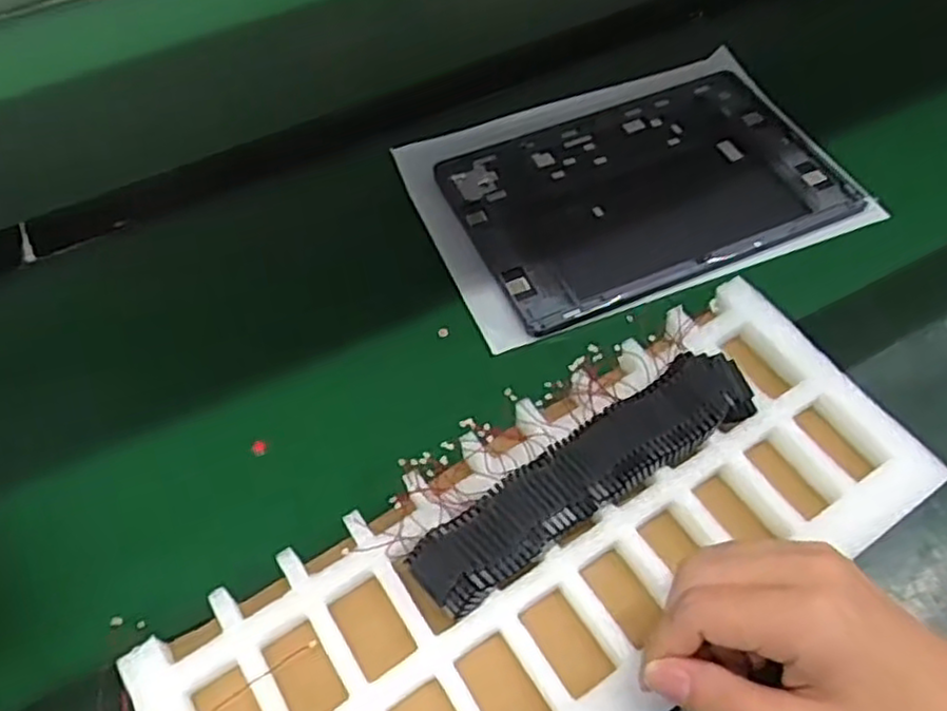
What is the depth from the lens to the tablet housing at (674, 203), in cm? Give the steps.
Opposite edges: (481, 257), (798, 133)
Physical size across the line of sight ≈ 24.3 cm
Size in pixels = √((798 − 481)² + (257 − 133)²) = 340 px
Focal length ≈ 750 px
Depth = focal length × physical size ÷ size in pixels = 750 × 24.3 ÷ 340 = 53.6 cm
